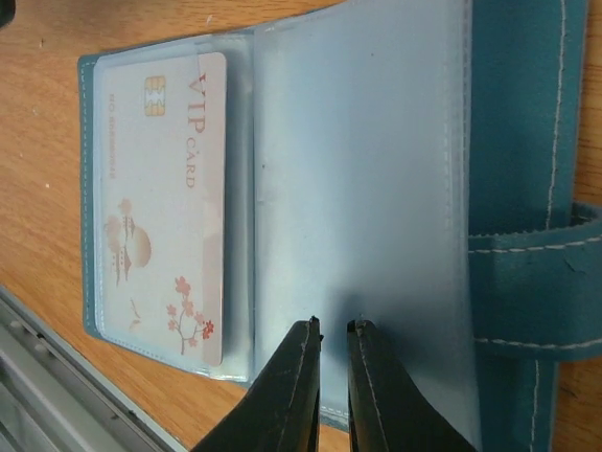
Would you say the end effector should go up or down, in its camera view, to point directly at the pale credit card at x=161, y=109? up
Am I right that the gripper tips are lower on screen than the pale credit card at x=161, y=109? yep
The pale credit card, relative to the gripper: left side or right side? left
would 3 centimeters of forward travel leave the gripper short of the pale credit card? yep
